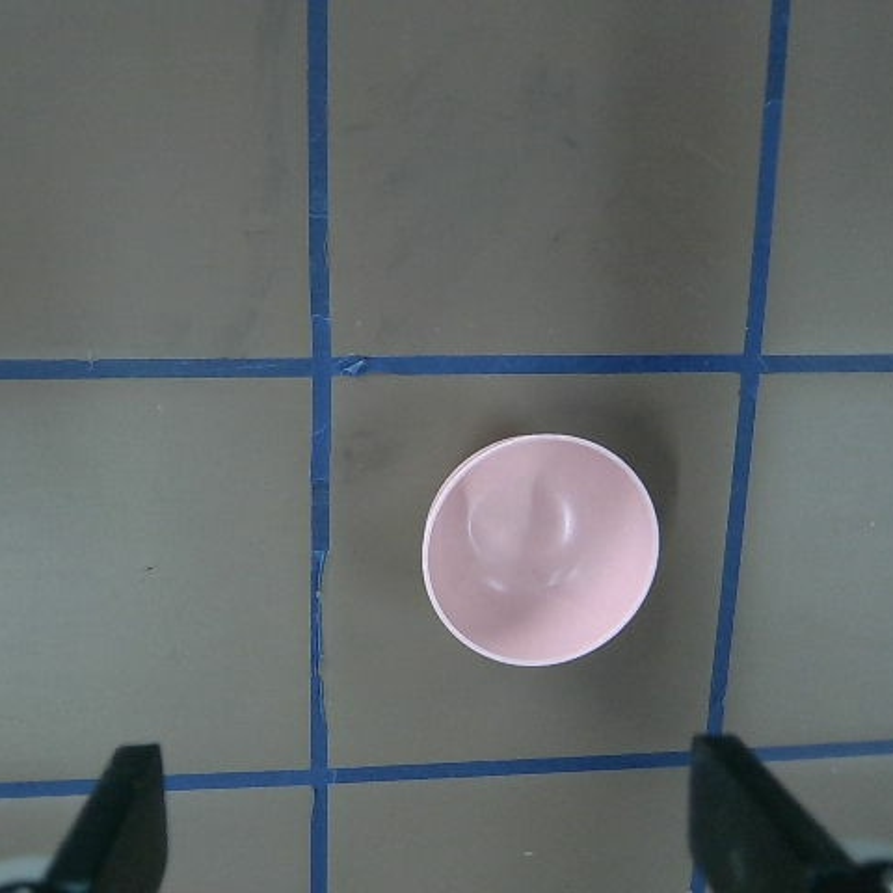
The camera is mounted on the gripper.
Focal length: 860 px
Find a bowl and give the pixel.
542,549
